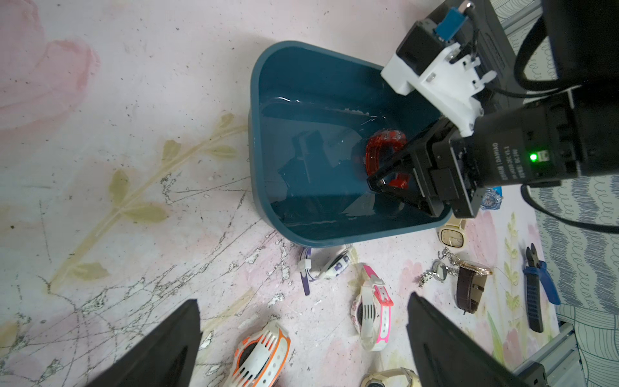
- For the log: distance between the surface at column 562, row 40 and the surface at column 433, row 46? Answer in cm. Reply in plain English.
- The distance from the surface at column 562, row 40 to the surface at column 433, row 46 is 6.8 cm.
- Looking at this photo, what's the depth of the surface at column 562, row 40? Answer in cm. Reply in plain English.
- The camera depth at the surface at column 562, row 40 is 12.3 cm.
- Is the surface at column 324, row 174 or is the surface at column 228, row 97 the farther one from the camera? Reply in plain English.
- Of the pair the surface at column 324, row 174 and the surface at column 228, row 97, the one farther out is the surface at column 324, row 174.
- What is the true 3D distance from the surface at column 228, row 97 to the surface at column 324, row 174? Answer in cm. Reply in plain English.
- The distance separating the surface at column 228, row 97 and the surface at column 324, row 174 is roughly 12.8 cm.
